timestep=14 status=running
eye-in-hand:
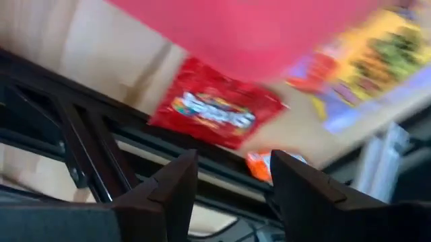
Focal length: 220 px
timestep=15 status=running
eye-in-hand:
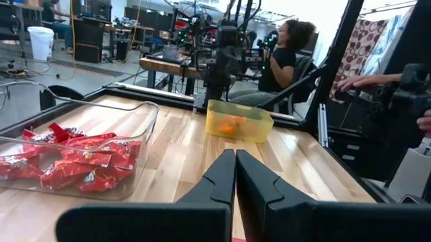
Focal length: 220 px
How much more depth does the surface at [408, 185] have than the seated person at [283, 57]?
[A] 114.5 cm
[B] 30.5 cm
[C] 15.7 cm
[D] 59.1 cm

D

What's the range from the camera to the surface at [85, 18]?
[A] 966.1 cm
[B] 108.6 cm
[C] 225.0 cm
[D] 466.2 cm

D

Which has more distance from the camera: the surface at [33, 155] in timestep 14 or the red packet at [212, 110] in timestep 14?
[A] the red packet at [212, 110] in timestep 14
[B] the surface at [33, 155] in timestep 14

B

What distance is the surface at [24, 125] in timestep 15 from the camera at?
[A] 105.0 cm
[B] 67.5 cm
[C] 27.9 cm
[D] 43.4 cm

D

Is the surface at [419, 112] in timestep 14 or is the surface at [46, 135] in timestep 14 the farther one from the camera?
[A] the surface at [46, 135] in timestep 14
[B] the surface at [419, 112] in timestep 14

B

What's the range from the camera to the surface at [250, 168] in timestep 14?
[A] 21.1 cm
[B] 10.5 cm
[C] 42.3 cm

A

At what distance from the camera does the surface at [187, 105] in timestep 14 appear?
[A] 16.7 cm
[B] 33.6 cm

A

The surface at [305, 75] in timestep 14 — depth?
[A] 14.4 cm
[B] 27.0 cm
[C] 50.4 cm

A

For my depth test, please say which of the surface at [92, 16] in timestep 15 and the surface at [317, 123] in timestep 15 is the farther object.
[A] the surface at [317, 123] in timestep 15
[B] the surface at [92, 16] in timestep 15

B

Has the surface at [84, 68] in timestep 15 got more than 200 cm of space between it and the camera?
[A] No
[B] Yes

B

